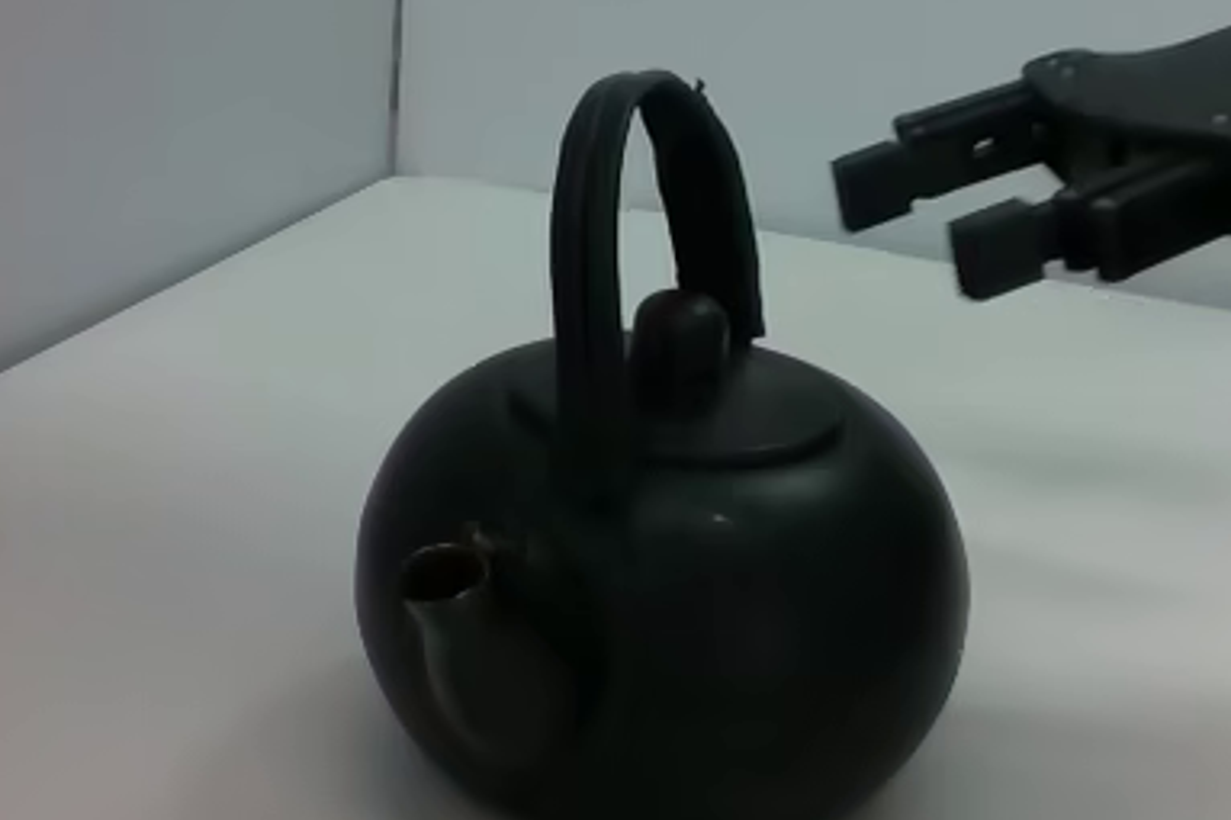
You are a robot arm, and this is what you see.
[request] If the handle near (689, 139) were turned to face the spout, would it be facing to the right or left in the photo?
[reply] left
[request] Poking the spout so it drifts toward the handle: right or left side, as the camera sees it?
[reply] left
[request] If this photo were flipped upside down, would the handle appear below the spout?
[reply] yes
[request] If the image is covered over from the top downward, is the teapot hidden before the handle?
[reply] no
